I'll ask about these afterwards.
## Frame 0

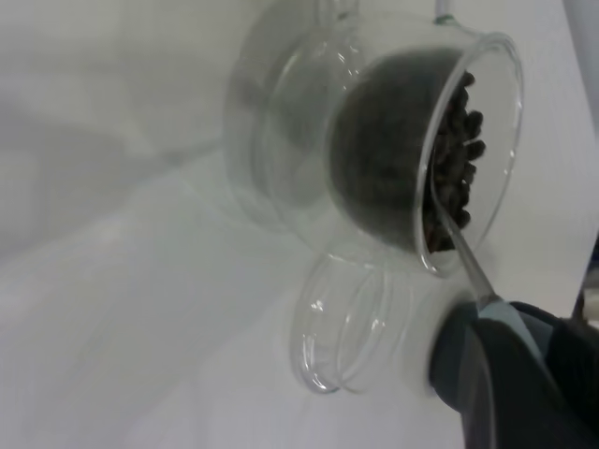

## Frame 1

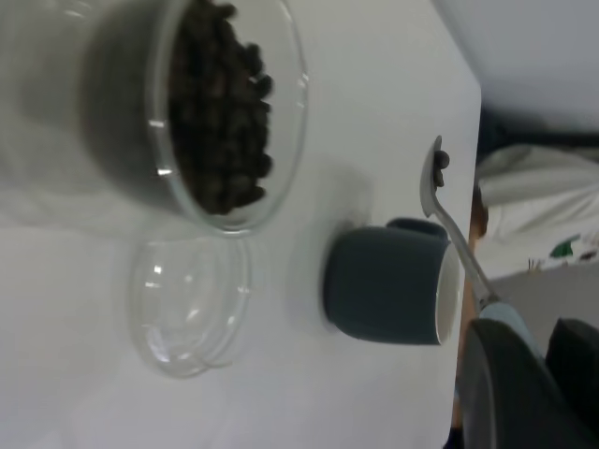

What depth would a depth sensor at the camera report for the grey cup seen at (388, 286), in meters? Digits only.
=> 0.420
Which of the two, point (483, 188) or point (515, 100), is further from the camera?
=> point (483, 188)
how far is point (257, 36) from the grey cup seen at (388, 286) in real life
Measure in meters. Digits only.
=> 0.243
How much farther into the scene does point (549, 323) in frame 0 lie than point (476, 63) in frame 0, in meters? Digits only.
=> 0.252
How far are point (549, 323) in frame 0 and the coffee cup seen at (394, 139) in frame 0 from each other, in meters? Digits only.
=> 0.345
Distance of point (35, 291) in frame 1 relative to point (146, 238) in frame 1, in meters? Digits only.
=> 0.061
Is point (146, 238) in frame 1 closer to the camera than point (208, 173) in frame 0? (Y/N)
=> N.
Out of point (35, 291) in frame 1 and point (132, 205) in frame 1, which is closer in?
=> point (35, 291) in frame 1
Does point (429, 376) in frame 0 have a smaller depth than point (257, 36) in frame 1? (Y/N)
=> N.
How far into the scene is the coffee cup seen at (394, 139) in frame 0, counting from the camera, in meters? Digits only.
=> 0.193
